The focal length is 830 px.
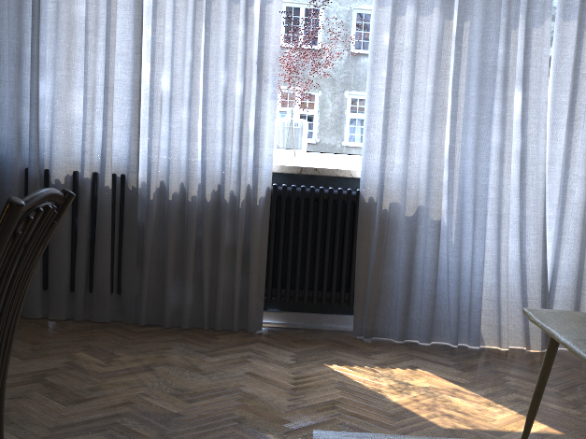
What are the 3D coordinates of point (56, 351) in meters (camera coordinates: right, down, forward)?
(-1.00, 0.56, 3.56)

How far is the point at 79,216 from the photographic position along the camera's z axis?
4.11 metres

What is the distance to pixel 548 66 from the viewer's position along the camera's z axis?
4010 mm

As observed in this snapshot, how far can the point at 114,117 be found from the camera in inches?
162

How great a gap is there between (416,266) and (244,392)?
1349 mm

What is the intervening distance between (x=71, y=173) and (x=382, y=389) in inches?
75.3

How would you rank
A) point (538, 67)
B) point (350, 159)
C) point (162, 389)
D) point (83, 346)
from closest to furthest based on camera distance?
point (162, 389), point (83, 346), point (538, 67), point (350, 159)

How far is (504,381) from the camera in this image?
11.3 feet

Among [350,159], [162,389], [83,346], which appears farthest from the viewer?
[350,159]

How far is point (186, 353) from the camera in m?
3.64

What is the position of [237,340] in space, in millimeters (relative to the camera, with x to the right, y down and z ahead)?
(-262, 577, 3943)

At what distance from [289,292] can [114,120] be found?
3.92ft

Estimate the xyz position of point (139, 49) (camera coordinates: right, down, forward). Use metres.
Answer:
(-0.72, -0.80, 4.02)

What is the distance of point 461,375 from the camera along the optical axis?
350 centimetres

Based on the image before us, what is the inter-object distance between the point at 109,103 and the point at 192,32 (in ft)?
1.70

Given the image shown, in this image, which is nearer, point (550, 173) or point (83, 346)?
point (83, 346)

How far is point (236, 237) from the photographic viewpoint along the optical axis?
406 cm

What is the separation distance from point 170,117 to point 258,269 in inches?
33.2

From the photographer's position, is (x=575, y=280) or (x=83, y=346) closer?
(x=83, y=346)

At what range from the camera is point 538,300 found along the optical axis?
4.04m

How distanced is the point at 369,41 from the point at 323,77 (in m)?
0.45

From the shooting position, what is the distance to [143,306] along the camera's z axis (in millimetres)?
4104

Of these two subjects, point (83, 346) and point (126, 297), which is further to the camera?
point (126, 297)
